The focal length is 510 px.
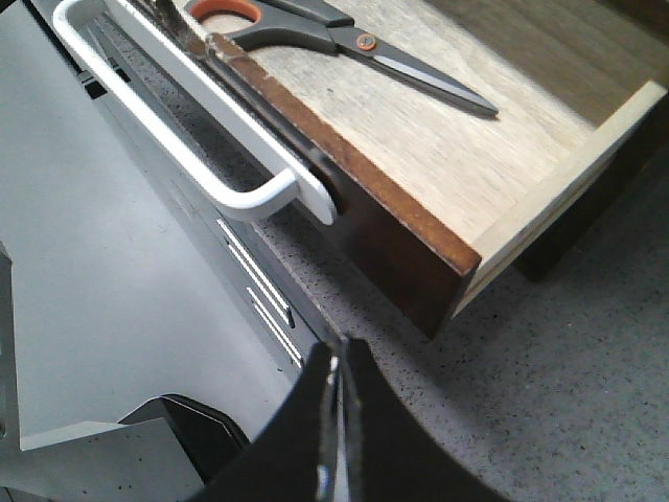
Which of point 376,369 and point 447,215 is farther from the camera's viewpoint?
point 447,215

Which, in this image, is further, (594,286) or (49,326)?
(49,326)

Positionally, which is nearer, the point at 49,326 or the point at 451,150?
the point at 451,150

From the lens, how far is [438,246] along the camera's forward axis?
0.159m

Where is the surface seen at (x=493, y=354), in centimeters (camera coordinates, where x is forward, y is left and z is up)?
(32.7, -9.9, -7.3)

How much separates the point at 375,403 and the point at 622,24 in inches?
11.09

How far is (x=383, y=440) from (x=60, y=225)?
1.432 m

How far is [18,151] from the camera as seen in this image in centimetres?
141.5

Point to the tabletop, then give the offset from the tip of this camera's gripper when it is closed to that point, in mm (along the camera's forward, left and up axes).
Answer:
(564, 388), offset (200, -139, -59)

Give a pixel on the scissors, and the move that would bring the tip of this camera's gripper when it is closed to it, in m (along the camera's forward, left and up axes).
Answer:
(346, 43), offset (0.166, -0.004, 0.140)

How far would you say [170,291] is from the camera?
1224 mm

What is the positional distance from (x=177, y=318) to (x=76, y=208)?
426 millimetres

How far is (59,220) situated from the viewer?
1.320 metres

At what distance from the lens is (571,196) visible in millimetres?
225

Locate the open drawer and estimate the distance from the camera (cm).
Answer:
[418,158], 25.6 cm

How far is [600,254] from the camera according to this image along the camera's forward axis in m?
0.358

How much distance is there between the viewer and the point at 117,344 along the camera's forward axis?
3.830 ft

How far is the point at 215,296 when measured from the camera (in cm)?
121.6

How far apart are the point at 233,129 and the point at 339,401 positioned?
161 millimetres

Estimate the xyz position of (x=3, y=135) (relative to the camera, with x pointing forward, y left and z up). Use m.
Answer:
(1.439, 0.933, 0.291)
